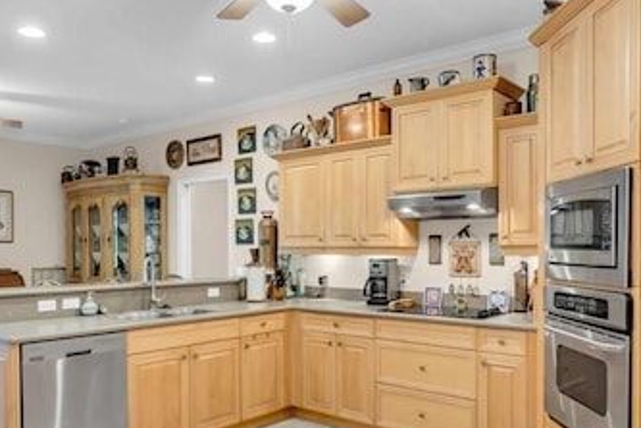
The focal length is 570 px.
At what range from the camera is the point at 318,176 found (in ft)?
15.5

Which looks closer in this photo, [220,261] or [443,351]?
[443,351]

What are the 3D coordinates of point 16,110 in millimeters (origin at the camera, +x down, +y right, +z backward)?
(-1092, -3275, -6110)

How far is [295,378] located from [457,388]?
1370 millimetres

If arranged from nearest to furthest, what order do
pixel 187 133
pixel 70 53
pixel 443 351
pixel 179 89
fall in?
pixel 443 351 → pixel 70 53 → pixel 179 89 → pixel 187 133

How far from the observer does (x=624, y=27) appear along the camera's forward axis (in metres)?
2.36

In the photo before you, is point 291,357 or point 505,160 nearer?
point 505,160

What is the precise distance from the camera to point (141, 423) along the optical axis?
341cm

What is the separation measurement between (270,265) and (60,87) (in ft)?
8.29

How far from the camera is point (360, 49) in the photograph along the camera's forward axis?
4330mm

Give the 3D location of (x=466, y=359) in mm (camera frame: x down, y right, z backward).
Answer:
(910, 904, -3512)

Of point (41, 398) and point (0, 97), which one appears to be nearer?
point (41, 398)

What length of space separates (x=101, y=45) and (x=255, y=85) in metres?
1.49

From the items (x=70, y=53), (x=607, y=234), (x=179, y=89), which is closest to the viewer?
(x=607, y=234)

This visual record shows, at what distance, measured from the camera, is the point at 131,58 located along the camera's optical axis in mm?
4499

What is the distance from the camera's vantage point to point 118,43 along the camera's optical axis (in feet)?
13.7

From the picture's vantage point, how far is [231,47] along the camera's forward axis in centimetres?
428

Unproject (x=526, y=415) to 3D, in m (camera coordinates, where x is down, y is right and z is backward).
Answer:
(1.17, 1.19, -3.26)

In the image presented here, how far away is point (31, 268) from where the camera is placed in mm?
7206

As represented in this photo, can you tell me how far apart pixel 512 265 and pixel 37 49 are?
12.4 feet

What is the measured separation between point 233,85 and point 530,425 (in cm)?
373

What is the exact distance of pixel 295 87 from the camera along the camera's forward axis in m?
5.36

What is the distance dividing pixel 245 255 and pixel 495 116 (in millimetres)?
2965
